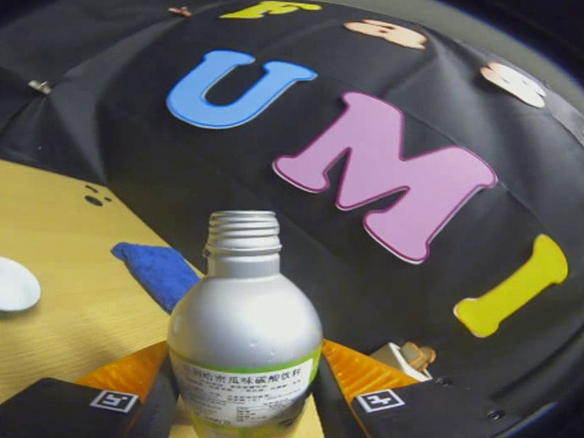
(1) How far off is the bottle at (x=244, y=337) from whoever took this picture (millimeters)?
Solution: Approx. 79 mm.
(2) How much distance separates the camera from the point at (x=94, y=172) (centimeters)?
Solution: Approx. 54.5 cm.
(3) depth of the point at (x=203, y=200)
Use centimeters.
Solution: Approx. 55.5 cm.
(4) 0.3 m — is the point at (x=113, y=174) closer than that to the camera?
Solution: No.
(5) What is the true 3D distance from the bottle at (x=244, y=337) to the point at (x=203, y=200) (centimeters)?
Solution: Approx. 51.5 cm.
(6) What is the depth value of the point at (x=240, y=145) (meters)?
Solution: Approx. 0.525 m.
